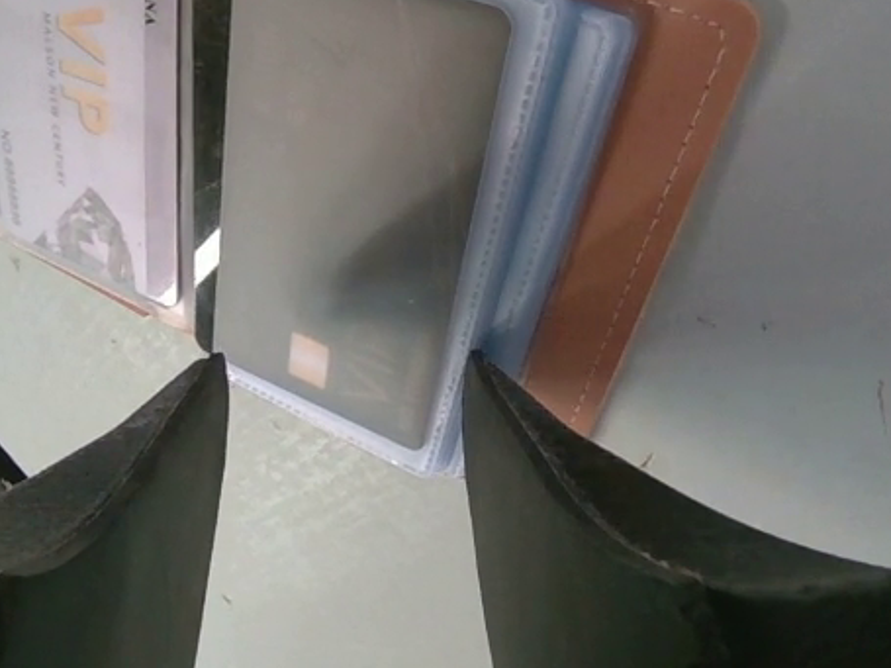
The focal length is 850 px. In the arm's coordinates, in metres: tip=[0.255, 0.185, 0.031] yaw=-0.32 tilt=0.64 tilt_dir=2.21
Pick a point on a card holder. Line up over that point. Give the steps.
Card holder: at (590, 163)
Where the gripper would land: (367, 351)
Gap right in the image ~ 0.033 m
Gap up in the image ~ 0.041 m
Image right, in the arm's axes = (cos(yaw), sin(yaw)) = (cos(-0.32), sin(-0.32)) = (0.949, -0.315)
Image up, in the arm's axes = (-sin(yaw), cos(yaw)) = (0.315, 0.949)
Move = gap right * image right + gap up * image up = 0.033 * (0.949, -0.315) + 0.041 * (0.315, 0.949) = (0.044, 0.029) m
Goal = tip + move = (0.255, 0.185) + (0.044, 0.029) = (0.299, 0.214) m
Length of the move = sqrt(0.044**2 + 0.029**2) = 0.053 m
Lined up already (within 0.02 m)? 0.053 >= 0.02, so no
